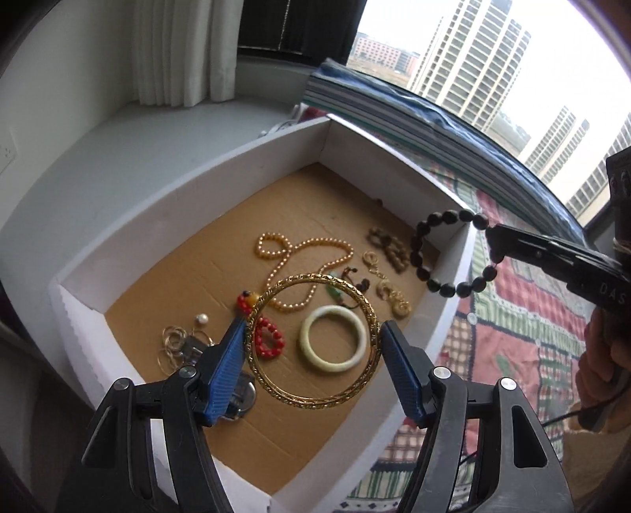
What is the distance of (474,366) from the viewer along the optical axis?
11.45 inches

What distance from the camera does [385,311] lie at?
30.8cm

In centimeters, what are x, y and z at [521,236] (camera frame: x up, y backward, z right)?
(1.6, -11.5, 13.5)

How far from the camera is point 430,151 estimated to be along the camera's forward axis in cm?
55.2

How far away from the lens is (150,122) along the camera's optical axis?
0.46m

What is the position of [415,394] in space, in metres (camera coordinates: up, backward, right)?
(-0.043, -0.066, 0.033)

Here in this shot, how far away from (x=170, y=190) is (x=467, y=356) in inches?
17.70

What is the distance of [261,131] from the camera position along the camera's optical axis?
490 millimetres

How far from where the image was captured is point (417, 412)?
0.06 m

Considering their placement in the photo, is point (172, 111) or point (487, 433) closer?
point (487, 433)

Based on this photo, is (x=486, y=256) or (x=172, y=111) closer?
(x=486, y=256)

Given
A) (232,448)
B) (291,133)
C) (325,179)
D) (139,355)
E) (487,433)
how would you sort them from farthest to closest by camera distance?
(325,179), (291,133), (139,355), (232,448), (487,433)

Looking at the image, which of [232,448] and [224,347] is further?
[232,448]

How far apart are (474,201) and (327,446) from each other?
0.63m

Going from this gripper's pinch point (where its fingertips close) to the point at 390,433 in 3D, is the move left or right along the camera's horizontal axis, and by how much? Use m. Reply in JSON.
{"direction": "right", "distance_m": 0.058}

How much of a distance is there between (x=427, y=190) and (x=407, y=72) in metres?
0.52

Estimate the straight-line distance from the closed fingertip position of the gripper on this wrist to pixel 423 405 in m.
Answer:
0.08

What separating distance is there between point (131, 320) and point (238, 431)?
0.577 feet

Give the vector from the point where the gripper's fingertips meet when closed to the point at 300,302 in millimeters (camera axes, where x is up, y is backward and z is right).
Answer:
(-14, -158, -16)

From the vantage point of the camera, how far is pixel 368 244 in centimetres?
36.3

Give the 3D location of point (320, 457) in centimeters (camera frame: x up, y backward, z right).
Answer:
(-19.4, -18.4, 0.7)

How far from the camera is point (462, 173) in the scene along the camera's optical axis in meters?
0.56

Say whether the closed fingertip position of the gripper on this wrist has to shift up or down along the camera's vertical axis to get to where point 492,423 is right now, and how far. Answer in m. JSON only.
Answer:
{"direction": "down", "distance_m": 0.019}

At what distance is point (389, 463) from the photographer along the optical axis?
19.6cm

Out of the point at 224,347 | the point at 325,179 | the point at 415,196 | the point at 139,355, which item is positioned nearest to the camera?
the point at 224,347

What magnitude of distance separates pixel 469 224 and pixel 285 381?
1.076 feet

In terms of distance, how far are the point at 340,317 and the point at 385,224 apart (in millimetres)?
192
